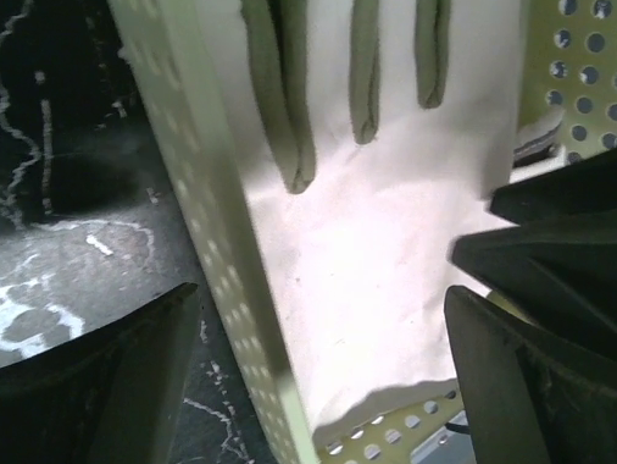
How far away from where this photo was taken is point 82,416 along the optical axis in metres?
0.08

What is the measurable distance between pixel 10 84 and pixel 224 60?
60mm

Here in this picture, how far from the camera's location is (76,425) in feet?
0.26

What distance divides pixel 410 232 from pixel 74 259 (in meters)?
0.14

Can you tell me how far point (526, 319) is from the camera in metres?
0.18

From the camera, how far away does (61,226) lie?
15.8cm

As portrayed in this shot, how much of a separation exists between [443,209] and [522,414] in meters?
0.14

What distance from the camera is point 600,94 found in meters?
0.22

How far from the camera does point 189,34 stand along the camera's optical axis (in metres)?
0.07

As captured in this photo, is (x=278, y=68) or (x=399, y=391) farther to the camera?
(x=399, y=391)

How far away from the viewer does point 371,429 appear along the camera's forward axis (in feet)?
0.88

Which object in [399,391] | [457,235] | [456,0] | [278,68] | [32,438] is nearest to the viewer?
[32,438]

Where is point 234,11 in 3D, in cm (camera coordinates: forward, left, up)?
(12.8, 2.0, 5.9)

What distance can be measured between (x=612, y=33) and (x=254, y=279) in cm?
20.3

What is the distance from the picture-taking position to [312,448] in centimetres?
13.9

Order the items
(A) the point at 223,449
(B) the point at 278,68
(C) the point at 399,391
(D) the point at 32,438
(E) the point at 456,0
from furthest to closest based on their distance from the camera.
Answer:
1. (C) the point at 399,391
2. (A) the point at 223,449
3. (E) the point at 456,0
4. (B) the point at 278,68
5. (D) the point at 32,438

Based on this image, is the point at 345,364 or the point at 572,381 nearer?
the point at 572,381

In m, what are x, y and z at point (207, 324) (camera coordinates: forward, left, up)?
(0.208, 0.043, -0.040)

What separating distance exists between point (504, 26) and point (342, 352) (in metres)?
0.16

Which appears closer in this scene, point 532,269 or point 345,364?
point 532,269

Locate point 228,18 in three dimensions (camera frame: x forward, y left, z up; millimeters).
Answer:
(127, 21, 56)

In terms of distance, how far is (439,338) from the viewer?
259mm

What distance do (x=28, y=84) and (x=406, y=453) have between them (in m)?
0.24
